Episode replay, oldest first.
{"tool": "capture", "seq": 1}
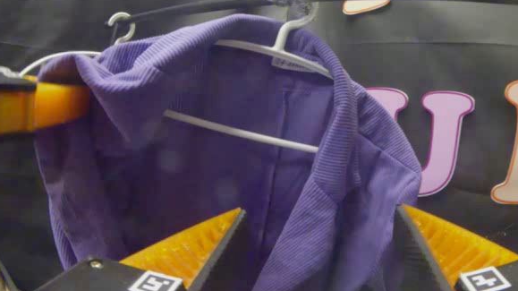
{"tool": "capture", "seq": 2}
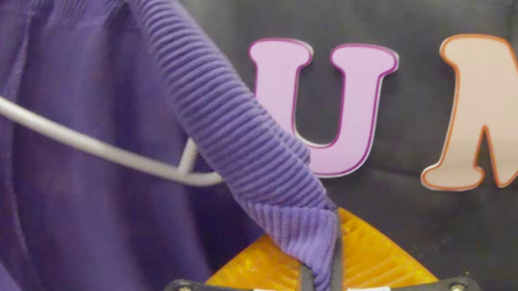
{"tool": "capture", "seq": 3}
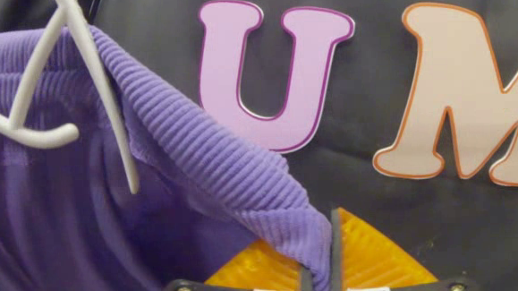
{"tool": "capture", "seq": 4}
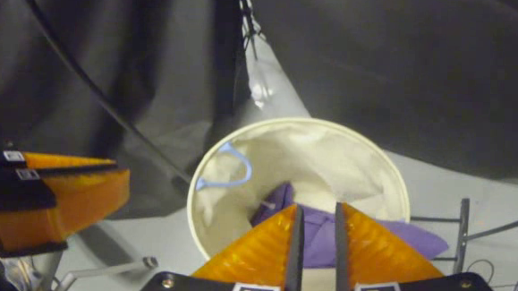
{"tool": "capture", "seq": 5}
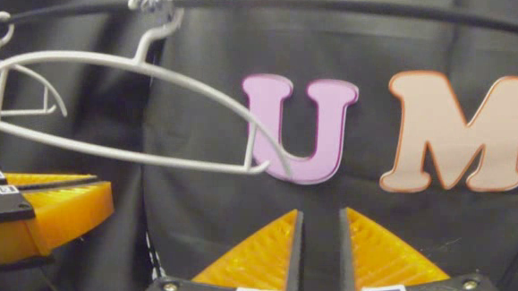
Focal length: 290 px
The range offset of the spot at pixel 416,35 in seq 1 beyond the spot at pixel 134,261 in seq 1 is 18.4 inches.
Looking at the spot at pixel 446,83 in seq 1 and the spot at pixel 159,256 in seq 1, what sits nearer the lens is the spot at pixel 159,256 in seq 1.
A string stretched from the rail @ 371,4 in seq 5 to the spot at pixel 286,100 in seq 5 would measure 18.5 inches.
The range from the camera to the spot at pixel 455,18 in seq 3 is 10.7 inches.
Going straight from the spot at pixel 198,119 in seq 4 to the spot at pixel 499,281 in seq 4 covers 38.9 inches.
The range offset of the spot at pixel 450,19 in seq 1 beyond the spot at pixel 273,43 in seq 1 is 8.7 inches.
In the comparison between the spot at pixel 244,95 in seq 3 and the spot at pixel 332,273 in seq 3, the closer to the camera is the spot at pixel 332,273 in seq 3.
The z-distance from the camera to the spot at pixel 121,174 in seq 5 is 33.0 inches.
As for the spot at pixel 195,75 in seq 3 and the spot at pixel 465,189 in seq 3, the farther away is the spot at pixel 195,75 in seq 3.
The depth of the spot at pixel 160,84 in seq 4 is 29.1 inches.
